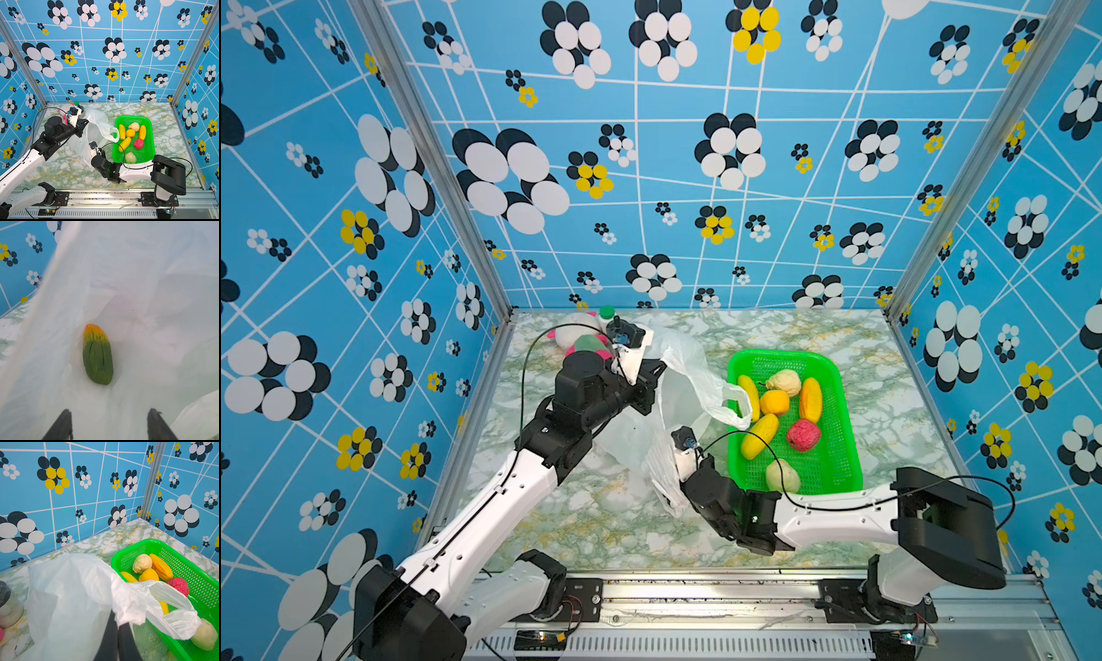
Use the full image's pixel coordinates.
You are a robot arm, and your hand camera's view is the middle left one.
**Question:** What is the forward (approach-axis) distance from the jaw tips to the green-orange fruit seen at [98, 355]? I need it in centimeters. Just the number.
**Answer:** 15.3

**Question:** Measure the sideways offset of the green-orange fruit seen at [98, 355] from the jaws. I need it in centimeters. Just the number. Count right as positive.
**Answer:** -1.5

